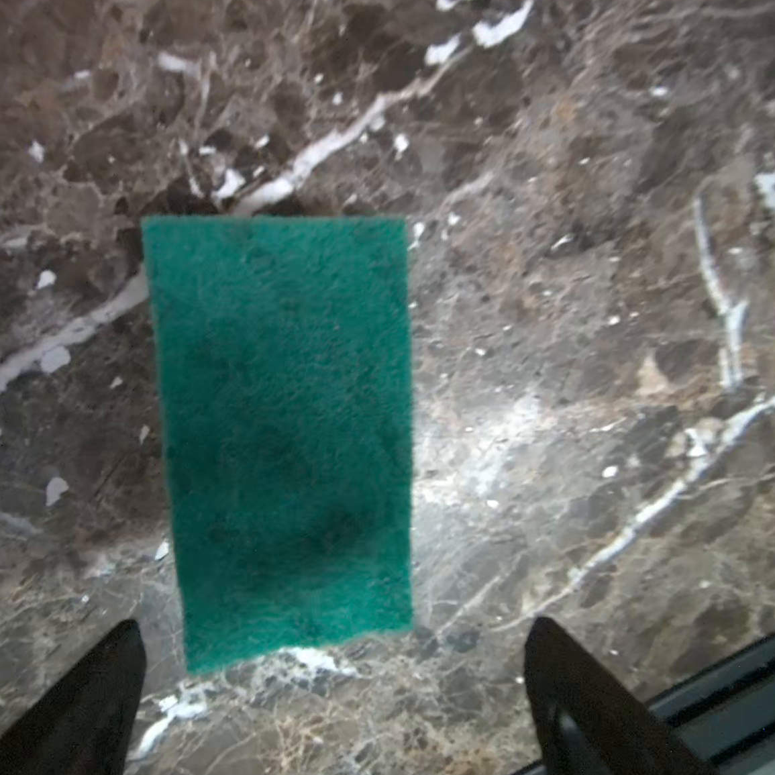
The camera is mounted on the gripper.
Q1. Is the gripper more to the left than the outer green sponge @ (x=278, y=299) is? True or false?
A1. false

Q2. How far should the end effector advance along its axis to be level with the outer green sponge @ (x=278, y=299)?
A2. 0.054 meters

Q3. Up or down in my own frame, to aim at the outer green sponge @ (x=278, y=299)?
A3. up

